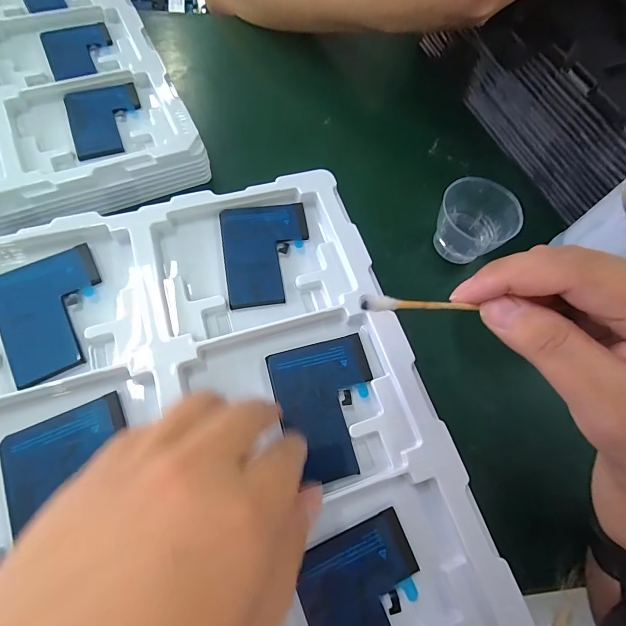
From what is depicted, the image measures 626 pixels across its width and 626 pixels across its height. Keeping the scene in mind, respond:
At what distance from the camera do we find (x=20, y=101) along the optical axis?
0.31m

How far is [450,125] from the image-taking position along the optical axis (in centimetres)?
43.4

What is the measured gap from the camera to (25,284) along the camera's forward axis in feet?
0.74

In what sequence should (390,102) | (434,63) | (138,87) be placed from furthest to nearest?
(390,102), (434,63), (138,87)

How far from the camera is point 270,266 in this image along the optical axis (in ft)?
0.82

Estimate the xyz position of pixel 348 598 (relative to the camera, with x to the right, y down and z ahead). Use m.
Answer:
(0.017, 0.137, 0.178)

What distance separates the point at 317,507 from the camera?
0.504 ft

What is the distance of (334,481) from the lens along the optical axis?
20.1 cm

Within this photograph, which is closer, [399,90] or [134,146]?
[134,146]

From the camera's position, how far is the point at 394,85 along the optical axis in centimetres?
45.4

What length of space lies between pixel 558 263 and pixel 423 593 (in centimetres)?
17.0

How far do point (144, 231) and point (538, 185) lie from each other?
0.37 metres

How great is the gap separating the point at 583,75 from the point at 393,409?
321mm

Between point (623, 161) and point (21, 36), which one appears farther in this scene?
point (21, 36)

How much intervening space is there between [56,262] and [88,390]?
0.09 metres

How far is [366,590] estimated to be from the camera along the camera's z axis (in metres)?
0.18

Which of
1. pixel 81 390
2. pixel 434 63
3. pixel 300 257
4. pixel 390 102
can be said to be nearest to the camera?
pixel 81 390

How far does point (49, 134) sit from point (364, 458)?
35.3cm

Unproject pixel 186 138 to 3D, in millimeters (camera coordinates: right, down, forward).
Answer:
(-105, -145, 309)

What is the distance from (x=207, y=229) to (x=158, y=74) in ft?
0.62

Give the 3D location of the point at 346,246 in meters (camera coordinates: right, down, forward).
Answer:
(0.023, -0.045, 0.254)

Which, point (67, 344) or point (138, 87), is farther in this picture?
point (138, 87)

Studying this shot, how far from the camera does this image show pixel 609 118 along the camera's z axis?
29.9 cm
